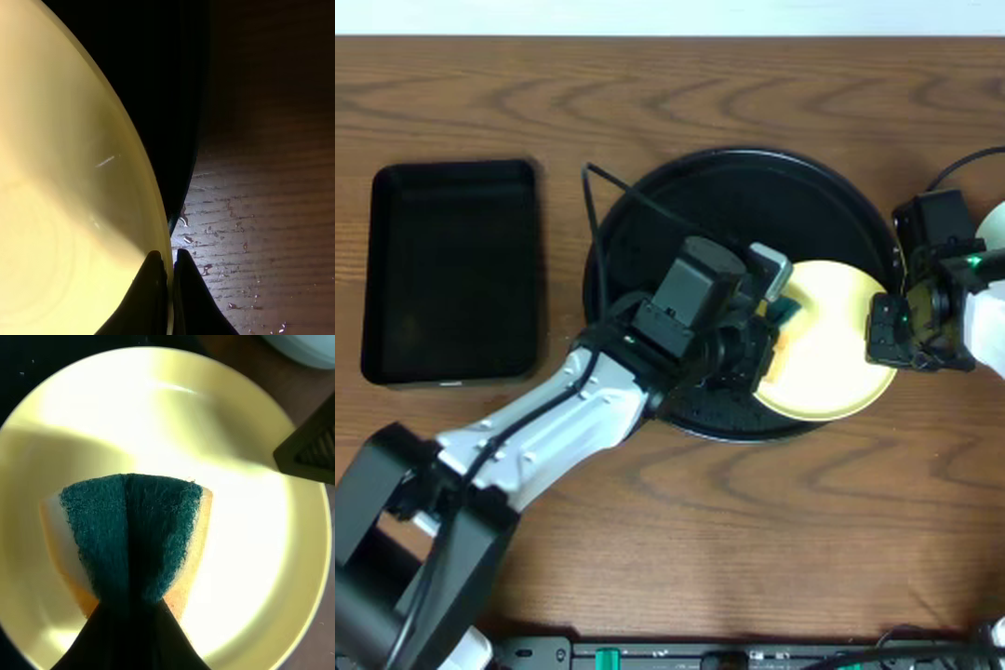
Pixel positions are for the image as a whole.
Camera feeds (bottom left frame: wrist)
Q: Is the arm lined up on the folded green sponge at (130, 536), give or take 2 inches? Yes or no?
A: yes
